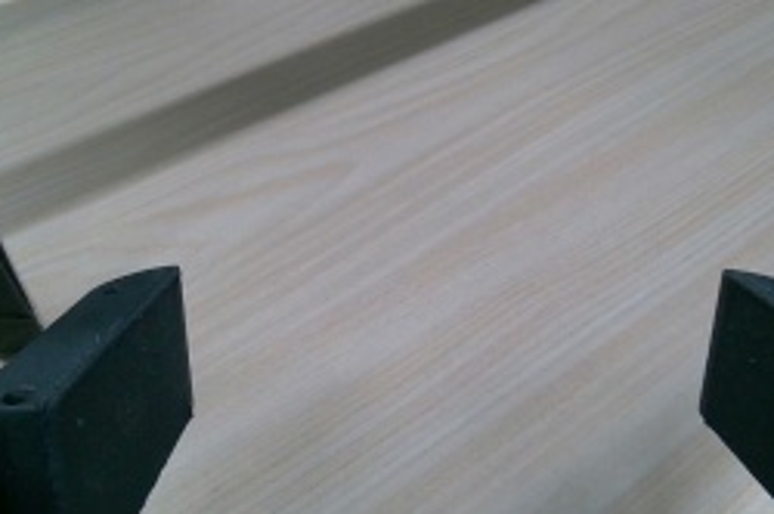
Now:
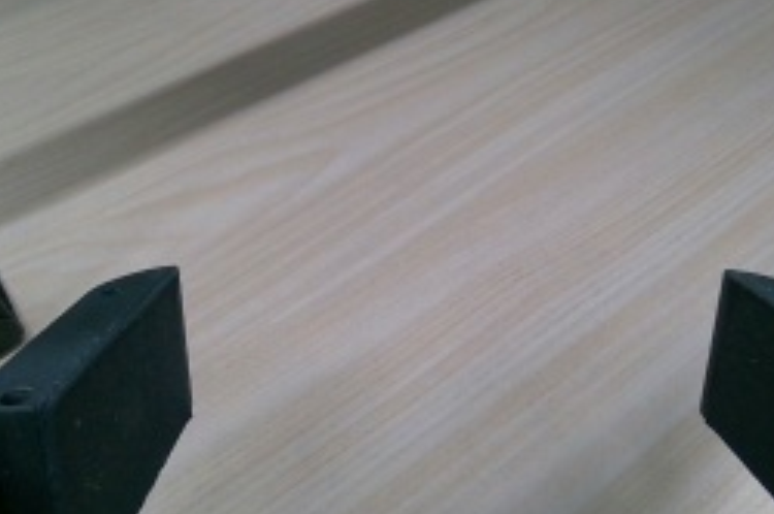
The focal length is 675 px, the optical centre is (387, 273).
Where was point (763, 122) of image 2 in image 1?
[772, 146]
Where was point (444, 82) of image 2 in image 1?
[459, 99]
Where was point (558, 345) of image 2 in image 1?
[571, 358]
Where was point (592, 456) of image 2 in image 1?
[604, 468]
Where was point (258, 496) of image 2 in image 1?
[273, 500]
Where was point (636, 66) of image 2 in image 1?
[647, 89]
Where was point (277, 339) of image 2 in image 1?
[293, 345]
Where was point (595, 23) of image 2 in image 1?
[608, 46]
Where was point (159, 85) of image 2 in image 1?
[178, 95]
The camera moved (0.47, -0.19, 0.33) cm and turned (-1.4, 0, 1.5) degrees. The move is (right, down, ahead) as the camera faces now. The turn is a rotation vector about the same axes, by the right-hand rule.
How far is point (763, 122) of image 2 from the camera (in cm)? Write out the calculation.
Same point in image 1: (772, 146)
Lens distortion: small
Corrected for the turn = (772, 146) rotated by (1.4, 0, -1.5) degrees = (770, 119)
Shift in x = 770 - 763 = 7 px, too small to triangulate
Estimated depth: about 24.5 cm
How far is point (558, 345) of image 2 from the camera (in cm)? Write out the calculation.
Same point in image 1: (571, 358)
Lens distortion: small
Corrected for the turn = (571, 358) rotated by (1.4, 0, -1.5) degrees = (572, 336)
Shift in x = 572 - 558 = 14 px
Pixels from centre = 572 - 387 = 185 px
Depth = (focal length * move right - pixels from centre * move ahead) / shift = (675 * 0.47 - 185 * 0.33) / 14 = (317.25 - 61.05) / 14 = 256.2 / 14 = 18.3 cm
